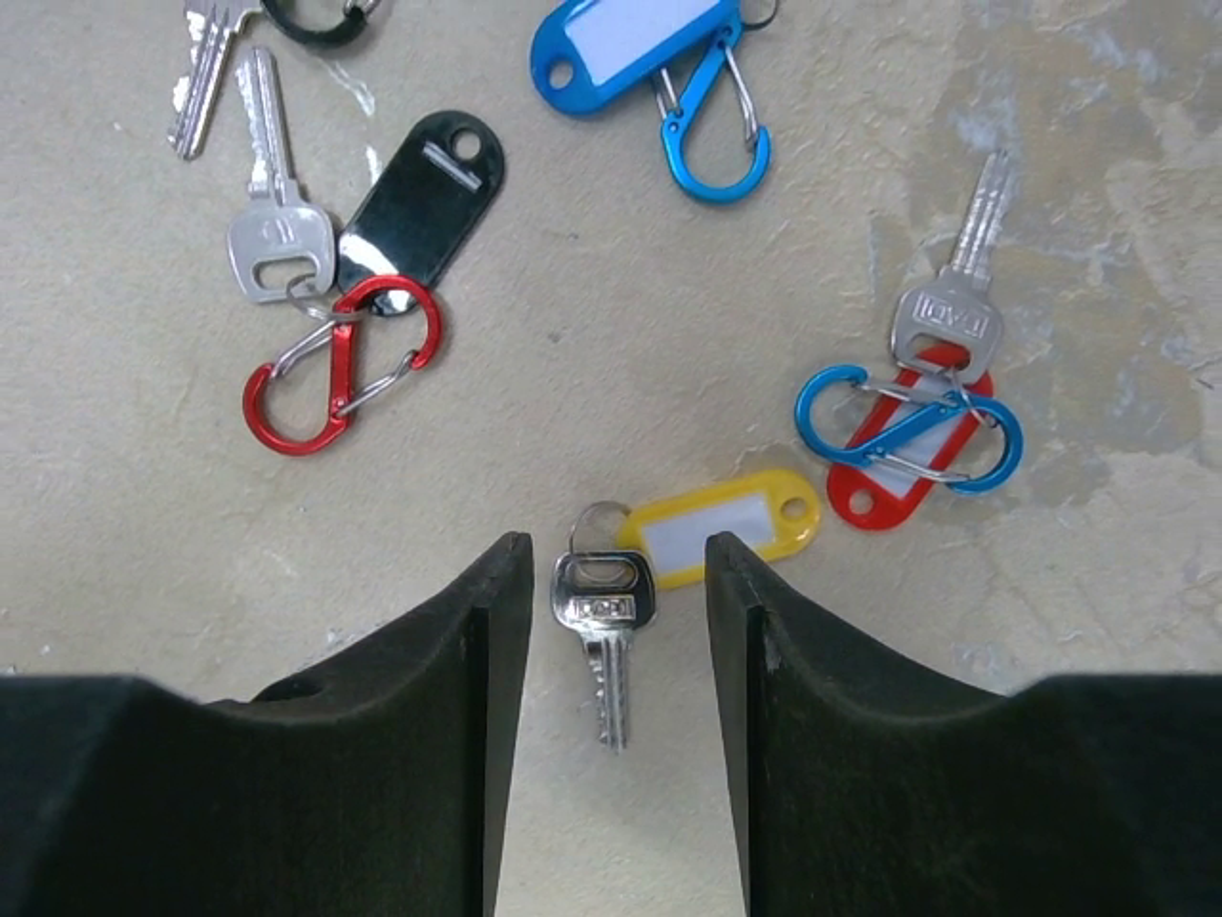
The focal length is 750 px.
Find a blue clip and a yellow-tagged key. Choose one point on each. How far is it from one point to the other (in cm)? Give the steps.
Blue clip: pixel (940, 409), depth ≈ 17.0 cm
Yellow-tagged key: pixel (770, 507), depth ≈ 17.4 cm
Gap across the image ≈ 4.4 cm
Depth gap = 17.4 − 17.0 = 0.4 cm
Total distance = √(gap across the image² + depth gap²) = √(4.4² + 0.4²) = 4.4 cm
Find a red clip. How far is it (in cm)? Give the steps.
Location: (350, 304)
Edge pixels: (254, 435), (356, 360)
Size in pixels = √((356 − 254)² + (435 − 360)²) = 127 px
Actual size ≈ 2.9 cm
Distance from the camera = focal length × actual size ÷ size in pixels = 750 × 2.9 ÷ 127 = 17.1 cm
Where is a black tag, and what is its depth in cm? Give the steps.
Location: (434, 191)
Edge pixels: (379, 274), (480, 121)
Size in pixels = √((480 − 379)² + (274 − 121)²) = 183 px
Actual size ≈ 4.0 cm
Distance from the camera = focal length × actual size ÷ size in pixels = 750 × 4.0 ÷ 183 = 16.4 cm
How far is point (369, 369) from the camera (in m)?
0.17
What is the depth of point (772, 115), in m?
0.17
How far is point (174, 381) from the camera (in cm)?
17.0
